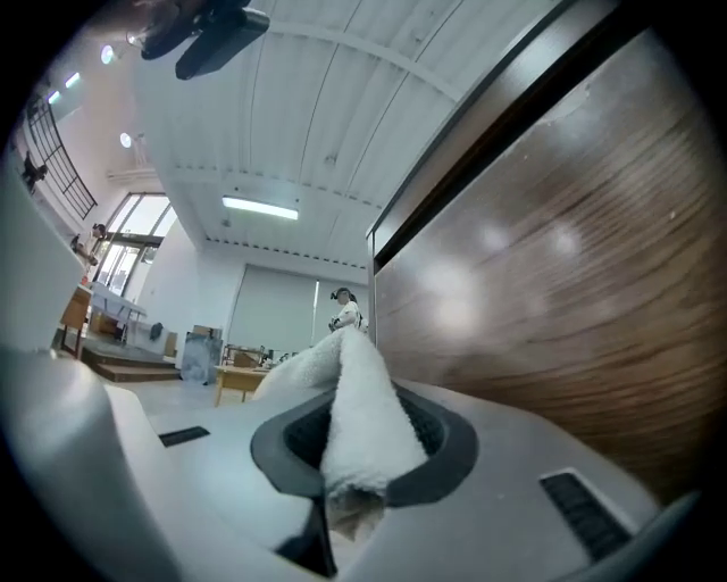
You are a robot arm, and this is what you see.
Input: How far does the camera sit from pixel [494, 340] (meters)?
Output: 0.09
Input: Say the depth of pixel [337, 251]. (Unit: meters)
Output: 4.01
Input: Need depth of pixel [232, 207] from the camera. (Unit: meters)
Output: 2.52
